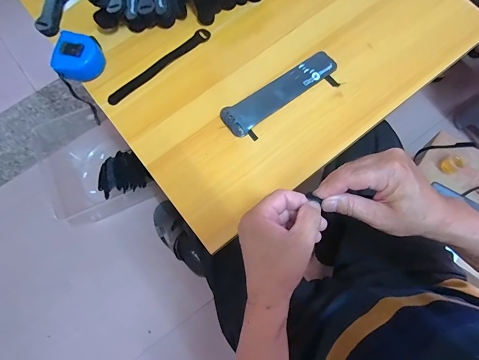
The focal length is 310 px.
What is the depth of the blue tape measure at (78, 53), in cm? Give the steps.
Edge pixels: (50, 60), (106, 61)
Actual size ≈ 8.9 cm
Size in pixels = √((106 - 50)² + (61 - 60)²) = 56 px
Distance = focal length · actual size / size in pixels = 310 · 8.9 / 56 = 49.3 cm
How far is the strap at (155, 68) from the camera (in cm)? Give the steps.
Edge pixels: (108, 102), (208, 31)
Actual size ≈ 20.0 cm
Size in pixels = √((208 - 108)² + (102 - 31)²) = 123 px
Distance = focal length · actual size / size in pixels = 310 · 20.0 / 123 = 50.4 cm
